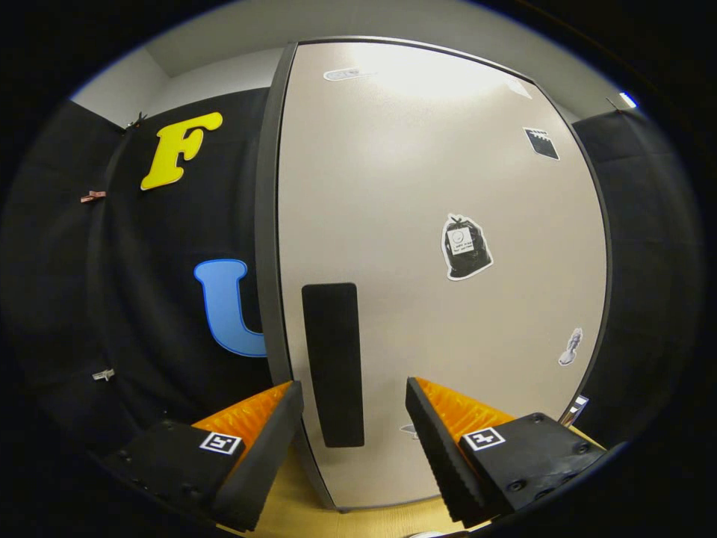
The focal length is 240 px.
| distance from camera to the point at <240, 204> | 56.7 cm |
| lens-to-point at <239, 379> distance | 53.2 cm |
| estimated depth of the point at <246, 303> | 54.6 cm |
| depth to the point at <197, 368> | 51.0 cm |
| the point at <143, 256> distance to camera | 49.2 cm |
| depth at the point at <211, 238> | 54.8 cm |
